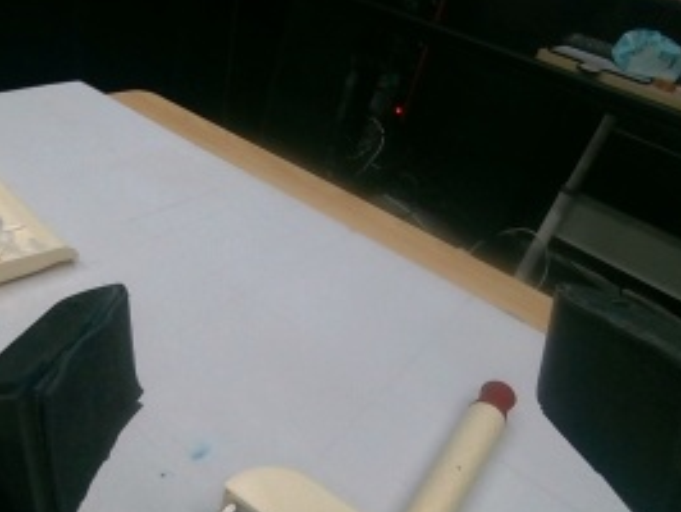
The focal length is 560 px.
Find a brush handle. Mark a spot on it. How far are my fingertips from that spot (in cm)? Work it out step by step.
Where the fingertips would meet: at (337, 331), depth ≈ 11.2 cm
Brush handle: at (462, 459), depth ≈ 28.6 cm
Ahead = object depth - fingertip depth = 28.6 - 11.2 = 17.4 cm
Right of the fingertips ≈ 7.8 cm
Down from the fingertips ≈ 7.6 cm
Total distance = sqrt(ahead^2 + right^2 + down^2) = sqrt(17.4^2 + 7.8^2 + 7.6^2) = 20.5 cm
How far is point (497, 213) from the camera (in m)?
1.776
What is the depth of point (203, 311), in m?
0.372
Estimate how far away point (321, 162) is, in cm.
169.2
